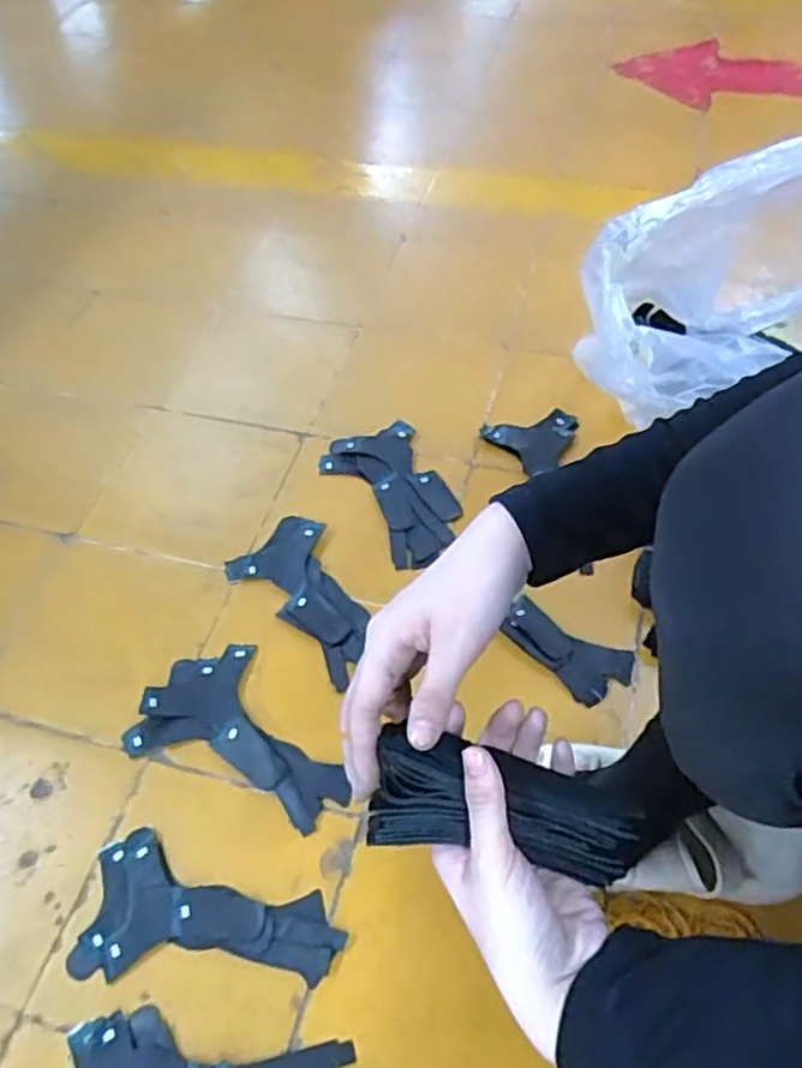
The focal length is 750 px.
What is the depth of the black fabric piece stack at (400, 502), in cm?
81.8
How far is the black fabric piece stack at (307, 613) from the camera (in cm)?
74.9
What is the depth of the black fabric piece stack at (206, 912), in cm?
58.1
